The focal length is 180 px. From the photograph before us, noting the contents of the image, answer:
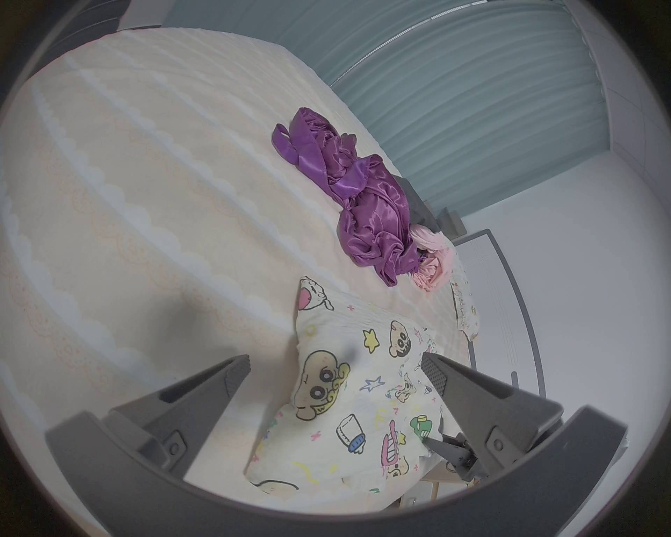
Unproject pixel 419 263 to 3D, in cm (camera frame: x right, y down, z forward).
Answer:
(23.7, -1.5, 47.4)

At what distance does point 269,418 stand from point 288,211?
201 mm

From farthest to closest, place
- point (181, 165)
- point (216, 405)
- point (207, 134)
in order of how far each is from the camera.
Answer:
point (207, 134)
point (181, 165)
point (216, 405)

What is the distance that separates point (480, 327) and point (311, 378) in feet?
4.58

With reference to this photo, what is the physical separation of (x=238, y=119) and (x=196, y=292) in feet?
0.77

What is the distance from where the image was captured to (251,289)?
0.14 metres

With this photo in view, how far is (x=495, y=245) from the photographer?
118.6 centimetres

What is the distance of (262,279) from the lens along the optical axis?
0.15m

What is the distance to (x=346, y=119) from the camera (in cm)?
61.5

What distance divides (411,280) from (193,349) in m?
0.45

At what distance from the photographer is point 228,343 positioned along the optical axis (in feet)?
0.36

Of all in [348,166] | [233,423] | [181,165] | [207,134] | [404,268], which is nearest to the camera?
[233,423]

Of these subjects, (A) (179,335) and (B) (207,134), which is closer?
(A) (179,335)

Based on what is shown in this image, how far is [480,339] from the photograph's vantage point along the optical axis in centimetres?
97.6

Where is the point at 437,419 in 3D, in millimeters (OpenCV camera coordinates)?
(163, 238, 210)

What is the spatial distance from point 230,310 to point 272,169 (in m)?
0.17

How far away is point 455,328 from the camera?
74.4 cm

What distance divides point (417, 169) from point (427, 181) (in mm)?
162

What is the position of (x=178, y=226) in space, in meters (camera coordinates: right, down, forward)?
(-0.117, -0.031, 0.108)

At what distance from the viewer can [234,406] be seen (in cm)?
9.5

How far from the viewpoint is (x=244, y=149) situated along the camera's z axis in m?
0.18

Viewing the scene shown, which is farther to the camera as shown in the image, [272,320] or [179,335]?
[272,320]

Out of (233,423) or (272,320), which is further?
(272,320)
